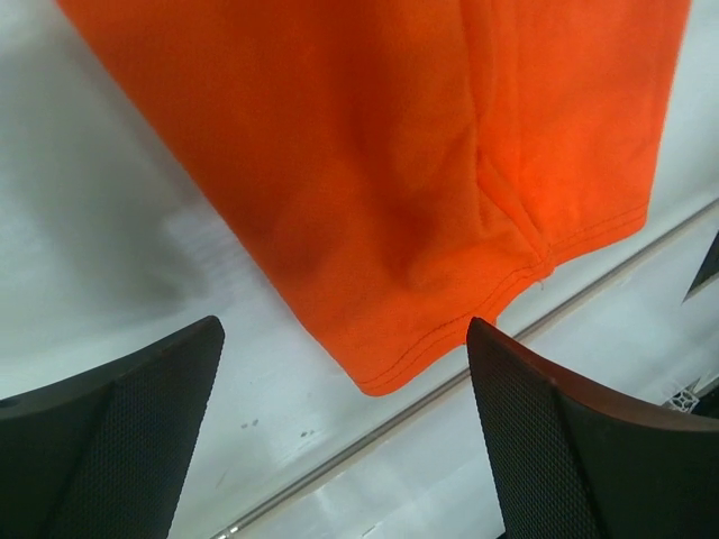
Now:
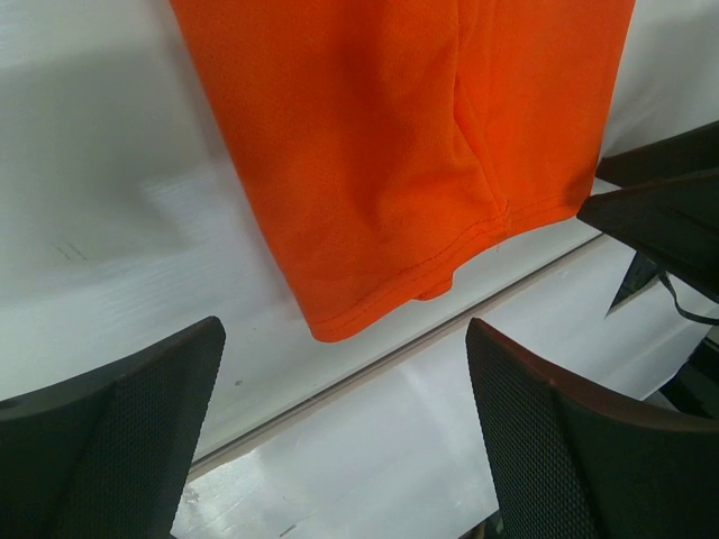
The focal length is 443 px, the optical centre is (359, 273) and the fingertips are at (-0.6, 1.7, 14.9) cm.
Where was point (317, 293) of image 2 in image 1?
[361, 358]
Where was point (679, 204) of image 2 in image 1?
out of view
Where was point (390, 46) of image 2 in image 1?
[402, 145]
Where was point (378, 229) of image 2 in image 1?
[411, 296]
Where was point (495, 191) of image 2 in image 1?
[534, 241]
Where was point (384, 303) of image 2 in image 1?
[428, 355]
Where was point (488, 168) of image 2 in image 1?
[522, 222]
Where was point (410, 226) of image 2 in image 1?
[444, 288]
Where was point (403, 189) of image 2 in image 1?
[433, 259]
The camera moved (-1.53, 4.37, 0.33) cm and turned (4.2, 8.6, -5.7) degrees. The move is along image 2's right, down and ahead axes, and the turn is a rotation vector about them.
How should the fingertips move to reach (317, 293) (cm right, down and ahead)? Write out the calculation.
Same point in image 1: (361, 358)
Lens distortion: small
Without the rotation = (361, 358) rotated by (-4.2, -8.6, 5.7) degrees = (283, 390)
Parallax in y = 390 - 293 = 97 px
Pixels from centre = 390 - 273 = 117 px
Depth = (focal length × move down - pixels from centre × move ahead) / parallax = (443 × 4.37 - 117 × 0.33) / 97 = (1935.91 - 38.61) / 97 = 1897.3 / 97 = 19.6 cm
Right of the camera = (x - centre x) × depth / focal length = (317 - 359) × 19.6 / 443 = -1.9 cm
Down from the camera = (y - centre y) × depth / focal length = (293 - 273) × 19.6 / 443 = 0.9 cm
Offset = (right, down, depth) - fingertips = (-1.9, 0.9, 19.6) - (-0.6, 1.7, 14.9) = (-1.3, -0.8, 4.7) cm
Between the fingers? no
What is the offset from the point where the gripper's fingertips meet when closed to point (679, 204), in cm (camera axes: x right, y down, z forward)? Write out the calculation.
Same point in image 1: out of view, so can't triangulate
Estimated depth ≈ 20.5 cm
Right of the camera ≈ 15.0 cm
Down from the camera ≈ -3.2 cm
Offset = (right, down, depth) - fingertips = (15.0, -3.2, 20.5) - (-0.6, 1.7, 14.9) = (15.6, -4.9, 5.6) cm
Between the fingers? no
